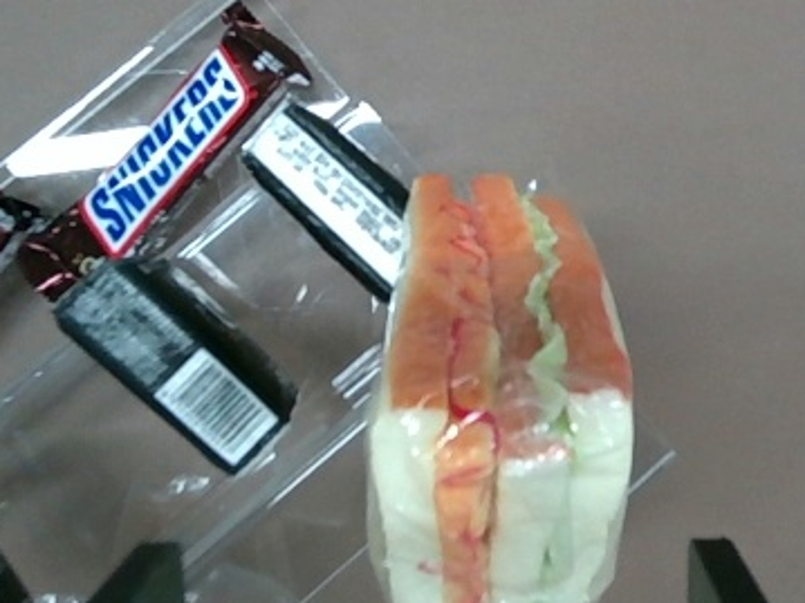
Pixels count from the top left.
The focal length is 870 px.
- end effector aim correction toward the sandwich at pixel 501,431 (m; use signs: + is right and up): 0.010, 0.018
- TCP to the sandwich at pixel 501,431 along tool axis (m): 0.011
